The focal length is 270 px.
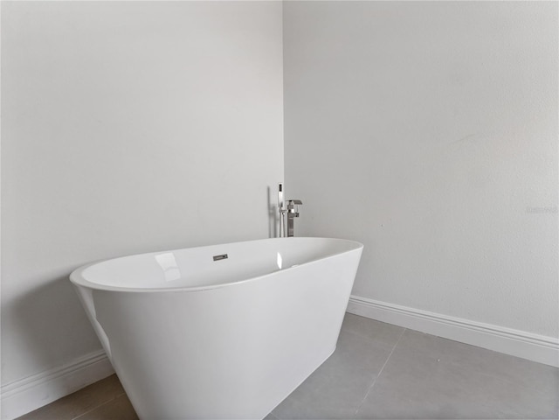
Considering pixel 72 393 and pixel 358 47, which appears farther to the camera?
pixel 358 47

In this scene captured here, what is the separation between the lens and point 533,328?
1.24 meters

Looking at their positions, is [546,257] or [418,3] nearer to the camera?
[546,257]

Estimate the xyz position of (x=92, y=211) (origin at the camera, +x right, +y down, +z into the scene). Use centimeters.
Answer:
(-79, 1, 113)

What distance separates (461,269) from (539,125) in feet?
2.45

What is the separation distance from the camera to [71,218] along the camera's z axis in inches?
42.3

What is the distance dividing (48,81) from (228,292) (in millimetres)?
1069

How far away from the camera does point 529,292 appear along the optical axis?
1239 mm

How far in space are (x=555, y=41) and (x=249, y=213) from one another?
68.9 inches

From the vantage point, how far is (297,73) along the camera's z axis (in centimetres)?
205

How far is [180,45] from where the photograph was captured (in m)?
1.45

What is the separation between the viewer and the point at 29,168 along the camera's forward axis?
38.5 inches

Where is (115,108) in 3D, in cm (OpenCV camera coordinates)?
(-73, -45, 120)

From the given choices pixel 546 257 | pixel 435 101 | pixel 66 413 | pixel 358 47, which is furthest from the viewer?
pixel 358 47

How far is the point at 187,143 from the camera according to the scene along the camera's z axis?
4.90 ft

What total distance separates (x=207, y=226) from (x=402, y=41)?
1569 mm

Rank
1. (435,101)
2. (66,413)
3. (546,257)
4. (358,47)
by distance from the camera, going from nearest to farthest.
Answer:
(66,413)
(546,257)
(435,101)
(358,47)

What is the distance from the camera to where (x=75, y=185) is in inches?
42.8

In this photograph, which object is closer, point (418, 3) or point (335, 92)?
point (418, 3)

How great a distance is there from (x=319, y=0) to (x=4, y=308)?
7.91ft

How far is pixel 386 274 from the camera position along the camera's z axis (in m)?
1.65

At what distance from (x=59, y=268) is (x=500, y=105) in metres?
2.06

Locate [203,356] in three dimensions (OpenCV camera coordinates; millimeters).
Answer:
(-207, 396, 725)
